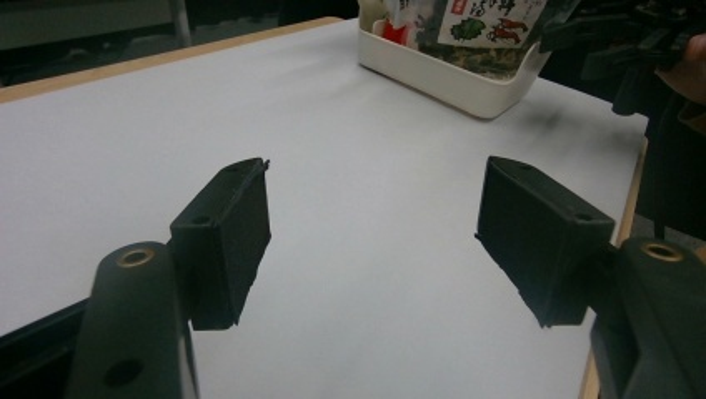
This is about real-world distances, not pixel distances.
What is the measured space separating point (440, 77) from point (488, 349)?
0.32 meters

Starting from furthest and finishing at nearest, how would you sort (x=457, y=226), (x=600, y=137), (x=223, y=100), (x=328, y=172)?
(x=600, y=137) > (x=223, y=100) > (x=328, y=172) > (x=457, y=226)

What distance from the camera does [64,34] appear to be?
4.666ft

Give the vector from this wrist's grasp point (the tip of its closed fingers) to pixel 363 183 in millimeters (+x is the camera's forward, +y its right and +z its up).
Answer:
(209, 5, 9)

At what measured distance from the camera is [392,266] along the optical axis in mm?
252

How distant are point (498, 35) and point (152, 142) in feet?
1.28

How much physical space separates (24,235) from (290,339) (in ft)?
0.61

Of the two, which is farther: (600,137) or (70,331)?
(600,137)

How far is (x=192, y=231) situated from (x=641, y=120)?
0.63m

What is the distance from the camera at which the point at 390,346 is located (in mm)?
208

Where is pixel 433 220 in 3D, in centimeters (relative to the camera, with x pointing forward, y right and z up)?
(29.3, 6.5, -1.7)

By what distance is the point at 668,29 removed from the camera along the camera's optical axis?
0.33 meters

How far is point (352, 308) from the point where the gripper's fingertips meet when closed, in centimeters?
13.6

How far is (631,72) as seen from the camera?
365mm

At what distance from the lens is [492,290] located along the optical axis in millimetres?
249

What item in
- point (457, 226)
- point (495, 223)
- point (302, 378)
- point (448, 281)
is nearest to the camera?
point (495, 223)

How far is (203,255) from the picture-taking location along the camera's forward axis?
71 millimetres

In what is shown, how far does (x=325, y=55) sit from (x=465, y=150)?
27.2cm

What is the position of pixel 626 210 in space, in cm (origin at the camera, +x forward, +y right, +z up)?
(34.0, 26.0, -1.0)

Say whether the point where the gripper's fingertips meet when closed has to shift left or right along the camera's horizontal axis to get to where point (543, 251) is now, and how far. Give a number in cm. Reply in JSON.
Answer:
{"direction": "right", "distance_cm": 3.9}

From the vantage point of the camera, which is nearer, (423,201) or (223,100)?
(423,201)

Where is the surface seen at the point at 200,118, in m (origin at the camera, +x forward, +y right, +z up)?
(0.360, -0.152, 0.081)

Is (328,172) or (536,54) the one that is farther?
(536,54)

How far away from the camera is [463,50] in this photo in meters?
0.44

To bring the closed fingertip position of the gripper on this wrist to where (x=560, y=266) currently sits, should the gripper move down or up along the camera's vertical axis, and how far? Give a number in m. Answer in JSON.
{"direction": "down", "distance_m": 0.019}

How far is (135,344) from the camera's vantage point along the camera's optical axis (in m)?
0.05

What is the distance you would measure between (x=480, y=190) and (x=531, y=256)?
0.26 metres
